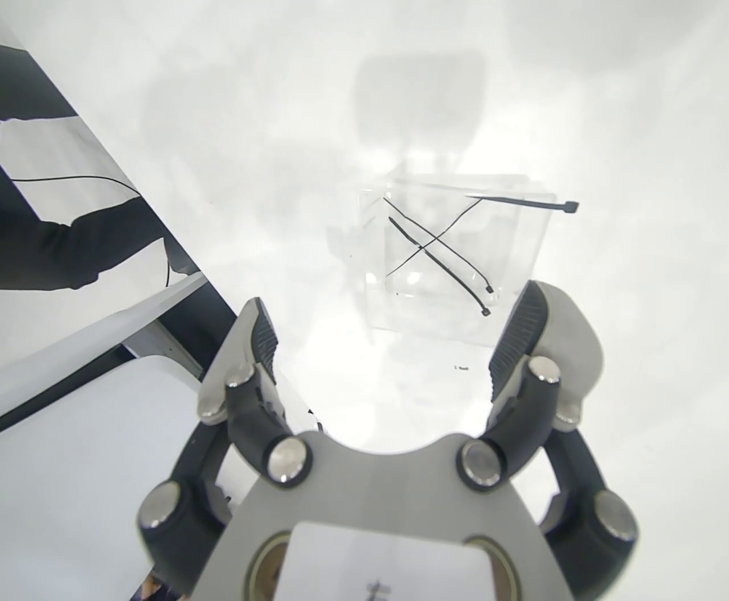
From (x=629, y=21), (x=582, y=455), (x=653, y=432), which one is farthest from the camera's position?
(x=653, y=432)

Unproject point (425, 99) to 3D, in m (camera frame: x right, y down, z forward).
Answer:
(0.021, -0.099, 0.139)

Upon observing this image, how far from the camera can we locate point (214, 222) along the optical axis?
0.21m

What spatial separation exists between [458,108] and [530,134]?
0.132ft

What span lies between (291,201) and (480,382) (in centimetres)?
22.0

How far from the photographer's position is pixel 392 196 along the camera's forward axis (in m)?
0.17

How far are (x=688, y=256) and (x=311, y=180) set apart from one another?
23.2cm

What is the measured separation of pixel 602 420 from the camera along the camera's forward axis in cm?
21.3

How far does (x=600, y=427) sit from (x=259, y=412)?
27.6 cm

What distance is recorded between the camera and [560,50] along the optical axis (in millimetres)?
118

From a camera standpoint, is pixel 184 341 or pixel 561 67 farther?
pixel 184 341

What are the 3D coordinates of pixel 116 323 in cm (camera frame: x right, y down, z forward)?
(-33.3, 5.2, 31.3)

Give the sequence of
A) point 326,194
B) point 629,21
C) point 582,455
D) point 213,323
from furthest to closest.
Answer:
point 213,323 → point 326,194 → point 629,21 → point 582,455

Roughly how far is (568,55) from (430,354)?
208 millimetres

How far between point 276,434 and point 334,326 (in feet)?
0.58

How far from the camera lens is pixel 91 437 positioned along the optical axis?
0.22 metres

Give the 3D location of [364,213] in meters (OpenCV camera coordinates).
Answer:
(-0.016, -0.047, 0.179)

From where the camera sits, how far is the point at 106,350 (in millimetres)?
282

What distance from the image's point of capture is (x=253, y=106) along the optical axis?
0.16m

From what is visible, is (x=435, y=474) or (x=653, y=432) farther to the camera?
(x=653, y=432)

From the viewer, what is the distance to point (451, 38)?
0.12 meters

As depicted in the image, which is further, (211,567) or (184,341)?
(184,341)

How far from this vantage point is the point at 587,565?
52 mm
